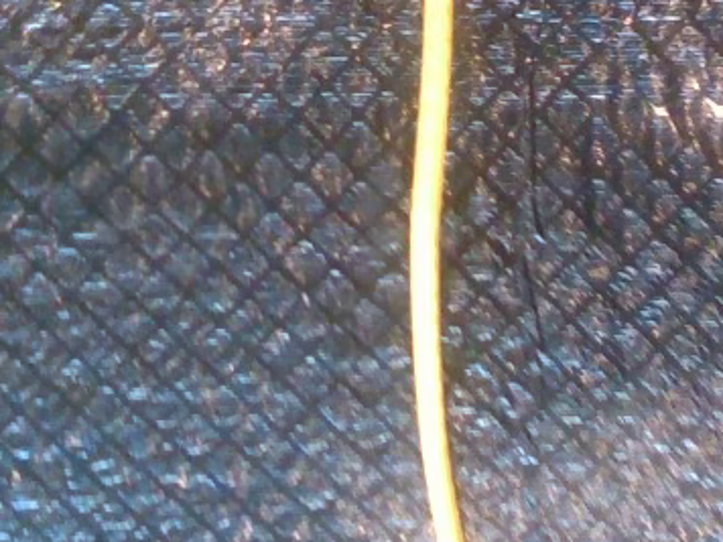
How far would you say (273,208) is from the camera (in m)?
0.26

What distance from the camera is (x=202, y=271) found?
26.8 centimetres

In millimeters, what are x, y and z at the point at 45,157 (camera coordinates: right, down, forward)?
(-66, -24, 267)

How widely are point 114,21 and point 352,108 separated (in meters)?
0.05

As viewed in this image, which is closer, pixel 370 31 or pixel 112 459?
pixel 370 31

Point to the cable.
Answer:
[429,333]

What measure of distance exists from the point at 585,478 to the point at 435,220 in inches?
2.59

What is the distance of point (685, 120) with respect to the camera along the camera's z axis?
0.25 meters

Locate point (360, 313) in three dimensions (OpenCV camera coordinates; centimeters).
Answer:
(0.0, 0.9, 26.6)

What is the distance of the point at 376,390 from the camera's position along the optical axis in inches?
10.59

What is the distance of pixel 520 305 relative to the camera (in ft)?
0.86

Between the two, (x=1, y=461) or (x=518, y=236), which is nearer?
(x=518, y=236)

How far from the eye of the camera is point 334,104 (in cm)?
25.9

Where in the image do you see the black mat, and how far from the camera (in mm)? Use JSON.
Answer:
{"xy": [112, 212], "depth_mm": 268}

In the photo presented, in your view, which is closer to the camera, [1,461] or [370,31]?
[370,31]

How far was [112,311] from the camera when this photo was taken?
0.892ft

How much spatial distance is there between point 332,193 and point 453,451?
0.204 ft

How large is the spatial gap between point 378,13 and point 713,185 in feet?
0.26

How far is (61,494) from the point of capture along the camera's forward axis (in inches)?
11.03
